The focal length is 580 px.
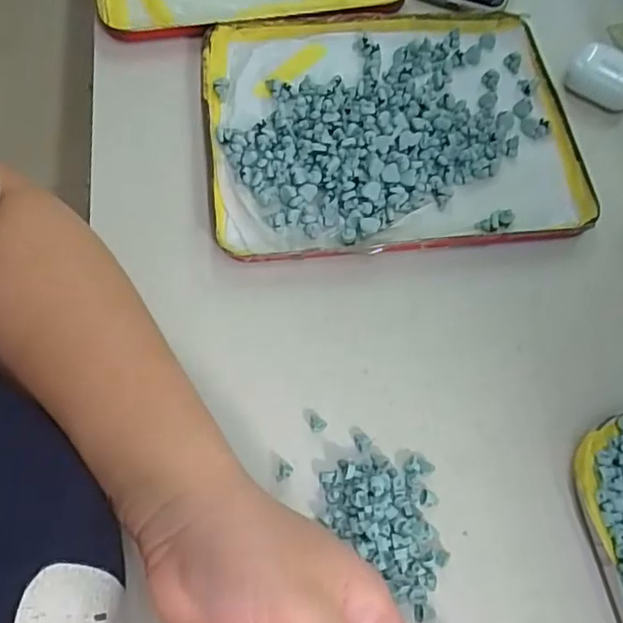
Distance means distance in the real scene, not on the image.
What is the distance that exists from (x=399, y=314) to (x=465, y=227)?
82 millimetres

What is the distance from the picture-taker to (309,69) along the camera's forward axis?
43.1 cm

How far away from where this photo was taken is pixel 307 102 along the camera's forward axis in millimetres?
409

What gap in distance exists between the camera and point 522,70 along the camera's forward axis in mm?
438

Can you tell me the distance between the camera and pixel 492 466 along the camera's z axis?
0.322 metres

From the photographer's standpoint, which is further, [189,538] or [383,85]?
[383,85]

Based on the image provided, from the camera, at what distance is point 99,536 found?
23.8 cm

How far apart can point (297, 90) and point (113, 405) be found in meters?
0.269

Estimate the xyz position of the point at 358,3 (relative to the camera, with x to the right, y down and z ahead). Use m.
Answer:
(0.037, -0.245, 0.465)

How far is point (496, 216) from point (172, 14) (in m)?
0.308

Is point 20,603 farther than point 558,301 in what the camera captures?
No

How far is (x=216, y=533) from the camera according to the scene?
0.695ft

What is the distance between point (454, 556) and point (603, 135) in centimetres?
31.5

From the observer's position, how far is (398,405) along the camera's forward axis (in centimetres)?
33.1

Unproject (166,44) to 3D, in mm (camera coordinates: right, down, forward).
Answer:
(-111, -204, 445)

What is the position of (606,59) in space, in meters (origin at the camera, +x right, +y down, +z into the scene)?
(0.215, -0.184, 0.430)

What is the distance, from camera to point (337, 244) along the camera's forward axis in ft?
1.189

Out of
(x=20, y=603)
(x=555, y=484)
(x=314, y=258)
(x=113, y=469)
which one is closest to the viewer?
(x=20, y=603)

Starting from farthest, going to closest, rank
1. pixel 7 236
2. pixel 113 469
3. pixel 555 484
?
pixel 555 484 → pixel 7 236 → pixel 113 469

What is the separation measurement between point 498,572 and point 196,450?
6.73 inches

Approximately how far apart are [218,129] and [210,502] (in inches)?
10.33

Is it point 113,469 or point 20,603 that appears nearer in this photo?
point 20,603

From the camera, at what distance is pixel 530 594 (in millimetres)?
294
